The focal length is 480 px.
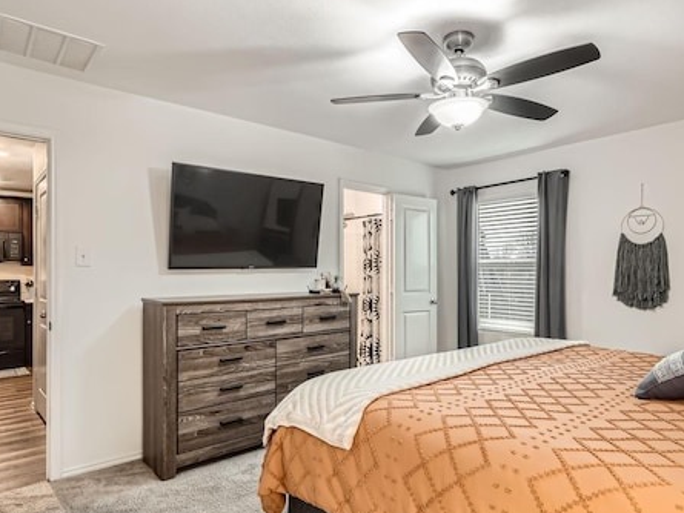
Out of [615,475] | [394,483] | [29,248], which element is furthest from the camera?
[29,248]

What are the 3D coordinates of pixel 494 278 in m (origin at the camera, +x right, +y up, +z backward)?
(1.59, -0.24, -4.98)

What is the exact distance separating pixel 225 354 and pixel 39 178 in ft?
7.64

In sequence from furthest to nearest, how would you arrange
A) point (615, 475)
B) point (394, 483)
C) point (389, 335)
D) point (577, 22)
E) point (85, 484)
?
point (389, 335) → point (85, 484) → point (577, 22) → point (394, 483) → point (615, 475)

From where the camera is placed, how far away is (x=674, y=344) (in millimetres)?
3678

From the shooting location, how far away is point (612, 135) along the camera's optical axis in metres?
4.05

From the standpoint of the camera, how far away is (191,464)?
304 cm

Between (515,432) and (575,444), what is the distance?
169 millimetres

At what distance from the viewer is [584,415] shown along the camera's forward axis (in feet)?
5.28

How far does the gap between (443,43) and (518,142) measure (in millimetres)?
2104

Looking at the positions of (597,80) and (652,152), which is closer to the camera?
(597,80)

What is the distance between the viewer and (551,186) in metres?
4.39

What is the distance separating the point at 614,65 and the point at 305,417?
8.31 ft

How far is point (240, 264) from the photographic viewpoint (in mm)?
3760

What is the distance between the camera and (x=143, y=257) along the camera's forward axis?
132 inches

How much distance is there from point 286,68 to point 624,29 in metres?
1.76

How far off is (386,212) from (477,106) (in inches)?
103

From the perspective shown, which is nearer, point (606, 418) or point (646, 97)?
point (606, 418)

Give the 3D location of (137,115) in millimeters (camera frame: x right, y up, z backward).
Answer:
(-1380, 947, -3336)

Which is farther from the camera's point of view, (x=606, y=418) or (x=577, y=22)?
(x=577, y=22)

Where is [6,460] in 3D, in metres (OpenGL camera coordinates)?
(-2.24, -1.37, -3.24)

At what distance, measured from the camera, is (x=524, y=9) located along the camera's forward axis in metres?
2.18

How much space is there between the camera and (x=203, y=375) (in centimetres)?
306
